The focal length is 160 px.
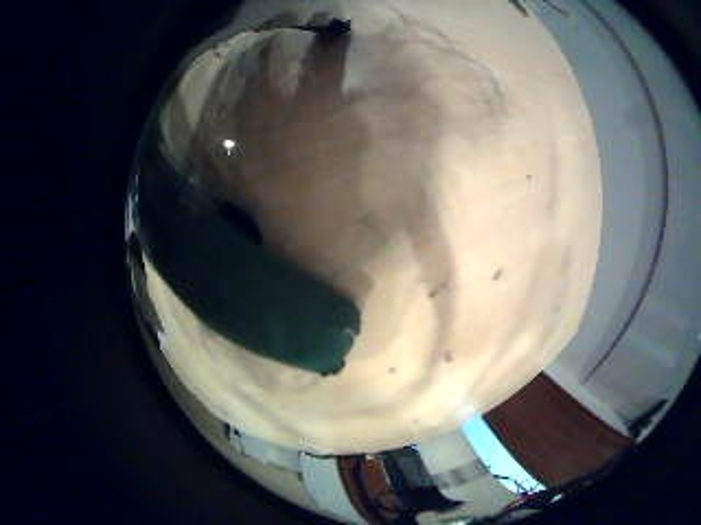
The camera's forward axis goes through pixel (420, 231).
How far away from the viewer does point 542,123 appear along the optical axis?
0.078 meters

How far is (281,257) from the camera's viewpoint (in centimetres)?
5.0

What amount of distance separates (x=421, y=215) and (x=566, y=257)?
13.7 centimetres

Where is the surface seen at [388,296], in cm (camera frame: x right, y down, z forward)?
(-1.4, 2.8, 6.7)

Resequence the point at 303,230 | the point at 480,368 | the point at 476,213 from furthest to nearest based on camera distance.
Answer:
the point at 480,368 → the point at 476,213 → the point at 303,230

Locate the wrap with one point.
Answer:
(242, 285)

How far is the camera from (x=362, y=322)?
65mm

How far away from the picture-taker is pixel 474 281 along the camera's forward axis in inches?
3.15

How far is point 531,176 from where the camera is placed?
8.0 cm

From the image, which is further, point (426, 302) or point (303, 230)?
point (426, 302)

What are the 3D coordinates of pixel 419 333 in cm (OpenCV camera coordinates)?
(-0.1, 5.3, 7.6)

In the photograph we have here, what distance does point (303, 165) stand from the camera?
47 millimetres

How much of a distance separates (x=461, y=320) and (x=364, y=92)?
116mm

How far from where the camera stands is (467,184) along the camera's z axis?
0.225 ft

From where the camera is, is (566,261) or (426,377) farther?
(566,261)

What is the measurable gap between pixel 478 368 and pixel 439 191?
138mm

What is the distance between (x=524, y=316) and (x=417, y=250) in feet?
0.354

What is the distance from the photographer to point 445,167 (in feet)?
0.210
